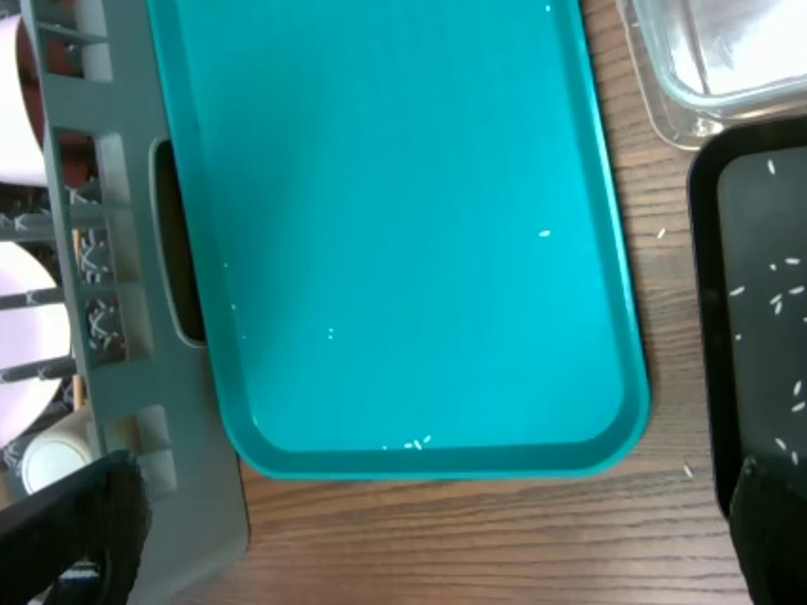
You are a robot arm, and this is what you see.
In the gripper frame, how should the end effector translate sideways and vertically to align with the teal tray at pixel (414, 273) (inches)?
It's 0.6 inches left and 3.6 inches down in the gripper's frame.
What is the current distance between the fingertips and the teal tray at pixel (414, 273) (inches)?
Looks like 11.1 inches.
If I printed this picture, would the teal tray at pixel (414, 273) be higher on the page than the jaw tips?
Yes.
